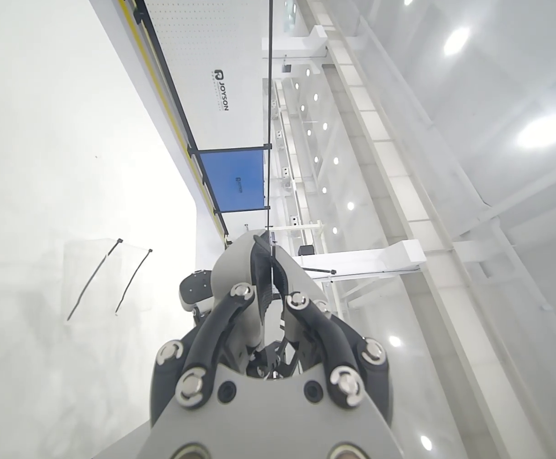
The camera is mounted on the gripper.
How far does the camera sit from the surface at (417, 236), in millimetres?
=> 3051 millimetres.
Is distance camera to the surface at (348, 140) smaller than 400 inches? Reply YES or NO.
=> YES.
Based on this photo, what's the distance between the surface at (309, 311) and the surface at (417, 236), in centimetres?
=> 359.5 centimetres.
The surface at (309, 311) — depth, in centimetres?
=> 8.3 centimetres.
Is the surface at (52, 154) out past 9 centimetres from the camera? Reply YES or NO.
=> YES.
